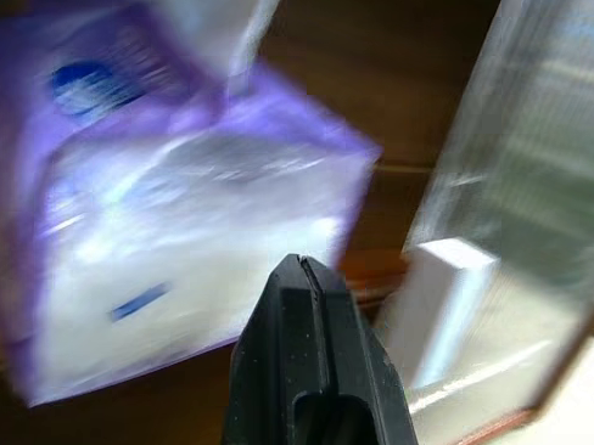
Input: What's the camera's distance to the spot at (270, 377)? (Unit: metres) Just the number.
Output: 0.07
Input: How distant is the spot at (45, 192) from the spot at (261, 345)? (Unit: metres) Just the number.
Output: 0.06
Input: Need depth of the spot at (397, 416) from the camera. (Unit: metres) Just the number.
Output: 0.07
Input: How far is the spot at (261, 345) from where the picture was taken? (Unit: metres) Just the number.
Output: 0.08
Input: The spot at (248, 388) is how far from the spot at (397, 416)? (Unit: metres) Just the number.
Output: 0.02
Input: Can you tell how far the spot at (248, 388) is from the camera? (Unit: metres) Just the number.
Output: 0.08
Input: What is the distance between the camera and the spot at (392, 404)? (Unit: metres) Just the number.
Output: 0.07
